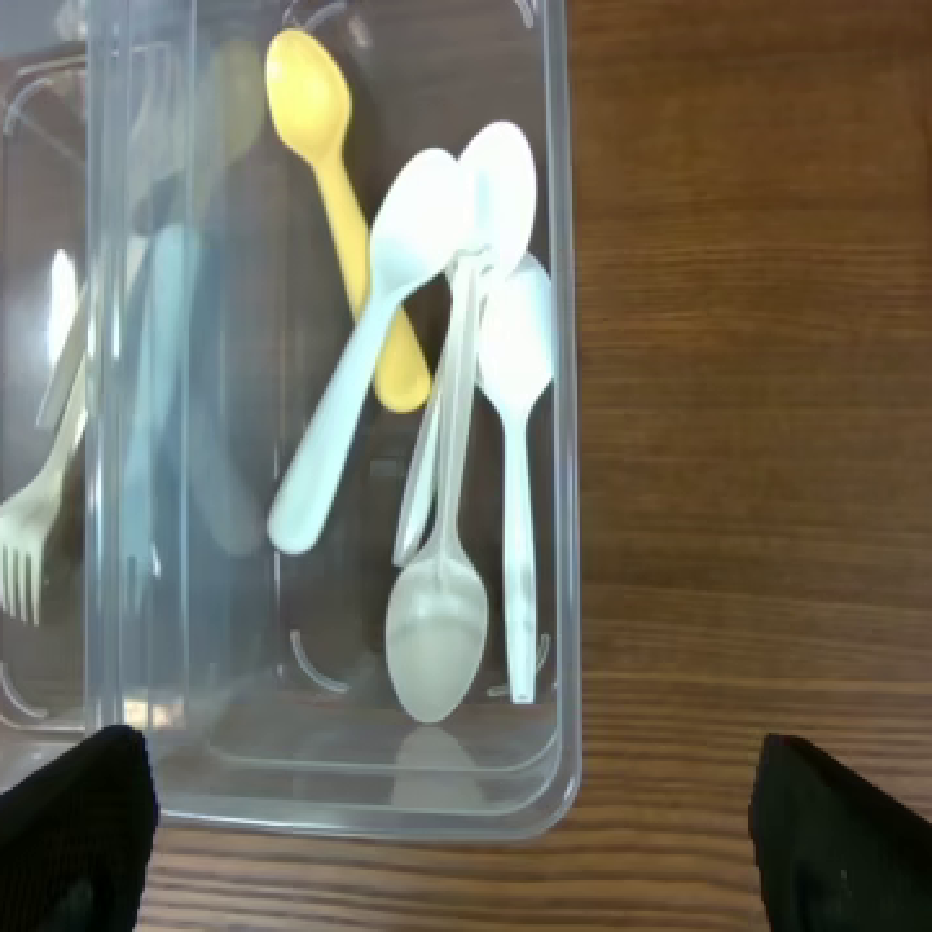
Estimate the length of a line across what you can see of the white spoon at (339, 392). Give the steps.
Actual size ~ 15.7 cm
Edges: (269, 535), (454, 159)
Size in pixels = sqrt((454 - 269)**2 + (535 - 159)**2) = 419 px
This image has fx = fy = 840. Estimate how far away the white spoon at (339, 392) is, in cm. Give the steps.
Depth = focal length * actual size / size in pixels = 840 * 15.7 / 419 = 31.5 cm
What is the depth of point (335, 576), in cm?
32.6
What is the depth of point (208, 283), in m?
0.349
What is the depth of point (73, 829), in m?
0.076
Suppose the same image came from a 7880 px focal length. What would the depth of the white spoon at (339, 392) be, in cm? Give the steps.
Depth = focal length * actual size / size in pixels = 7880 * 15.7 / 419 = 295.3 cm
